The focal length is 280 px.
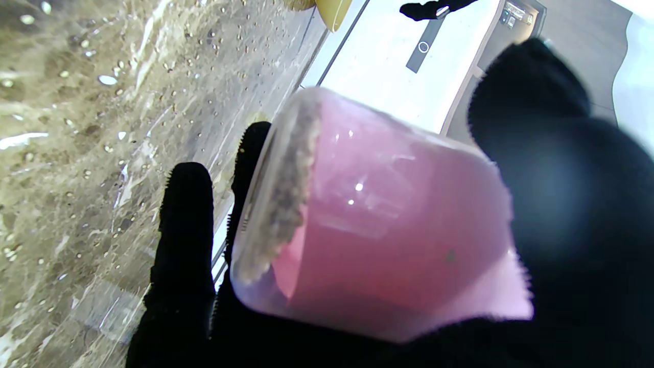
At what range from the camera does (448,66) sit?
2.340 feet

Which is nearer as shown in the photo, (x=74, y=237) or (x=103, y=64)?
(x=103, y=64)

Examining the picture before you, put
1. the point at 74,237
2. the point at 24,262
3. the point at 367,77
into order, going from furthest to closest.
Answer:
the point at 367,77
the point at 74,237
the point at 24,262

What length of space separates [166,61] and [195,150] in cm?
10.3

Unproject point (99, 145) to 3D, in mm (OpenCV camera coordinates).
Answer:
(-106, -18, 135)

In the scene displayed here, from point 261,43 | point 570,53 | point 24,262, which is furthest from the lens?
point 570,53

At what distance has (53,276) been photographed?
0.147m

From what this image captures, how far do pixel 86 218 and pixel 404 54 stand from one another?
72.7 cm

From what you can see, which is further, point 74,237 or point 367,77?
point 367,77

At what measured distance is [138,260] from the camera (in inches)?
9.53

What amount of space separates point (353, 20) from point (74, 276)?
2.400ft

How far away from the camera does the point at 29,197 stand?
111mm

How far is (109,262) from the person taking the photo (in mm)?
197

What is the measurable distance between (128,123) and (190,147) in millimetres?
84

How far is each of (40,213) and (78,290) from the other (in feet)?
0.278

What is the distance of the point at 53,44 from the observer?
0.092 meters

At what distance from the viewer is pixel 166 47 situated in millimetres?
145

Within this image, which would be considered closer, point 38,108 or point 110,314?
point 38,108

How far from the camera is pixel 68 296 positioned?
0.552ft

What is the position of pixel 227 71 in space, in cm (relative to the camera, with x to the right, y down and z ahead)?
(-7.3, -9.1, 22.7)

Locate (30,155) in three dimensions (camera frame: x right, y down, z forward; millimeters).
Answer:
(-108, -10, 103)

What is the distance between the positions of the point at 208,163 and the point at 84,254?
143 mm

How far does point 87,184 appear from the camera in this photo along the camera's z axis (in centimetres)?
13.9
